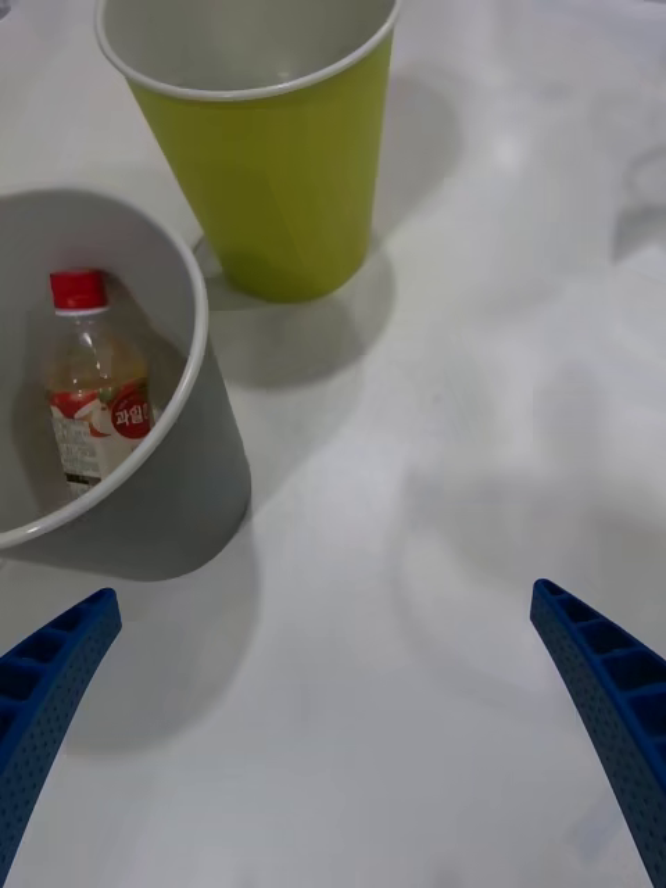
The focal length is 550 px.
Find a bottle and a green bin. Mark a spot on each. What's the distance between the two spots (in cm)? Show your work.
Bottle: pixel (90, 383), depth ~ 34.1 cm
Green bin: pixel (286, 179), depth ~ 38.9 cm
Offset across the image ~ 19.3 cm
Depth offset = 38.9 - 34.1 = 4.8 cm
Straight-line distance = sqrt(offset across the image**2 + depth offset**2) = sqrt(19.3**2 + 4.8**2) = 19.9 cm
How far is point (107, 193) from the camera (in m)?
0.29
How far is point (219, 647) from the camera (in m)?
0.42
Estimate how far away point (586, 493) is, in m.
0.44
